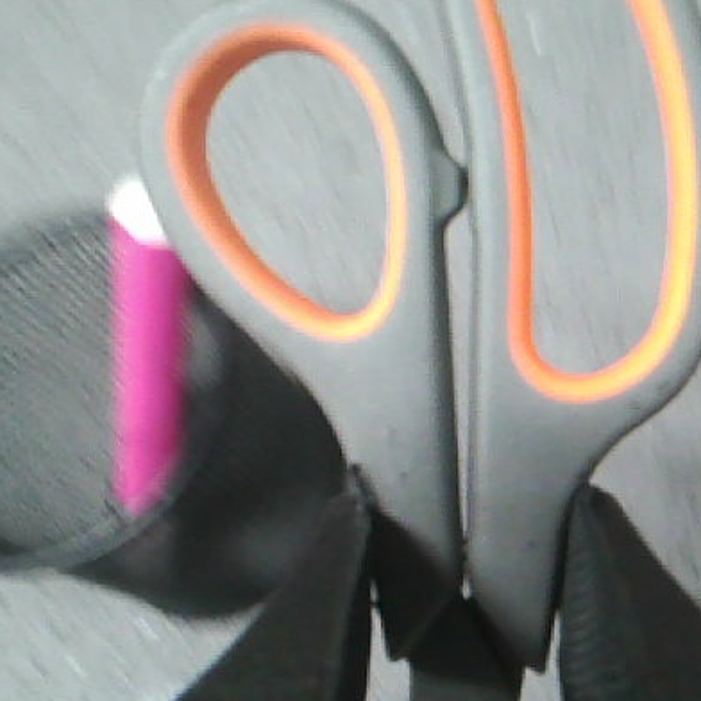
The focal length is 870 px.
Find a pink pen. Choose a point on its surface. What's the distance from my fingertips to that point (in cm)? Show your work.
Where the fingertips would meet: pixel (480, 564), depth ≈ 11.7 cm
Pink pen: pixel (149, 274), depth ≈ 20.8 cm
Forward = object depth - fingertip depth = 20.8 - 11.7 = 9.1 cm
Right of the fingertips ≈ -7.8 cm
Down from the fingertips ≈ -4.4 cm
Straight-line distance = √(forward² + right² + down²) = √(9.1² + (-7.8)² + (-4.4)²) = 12.8 cm
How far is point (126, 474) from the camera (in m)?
0.221
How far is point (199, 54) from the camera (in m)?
0.095
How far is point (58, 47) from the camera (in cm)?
39.6
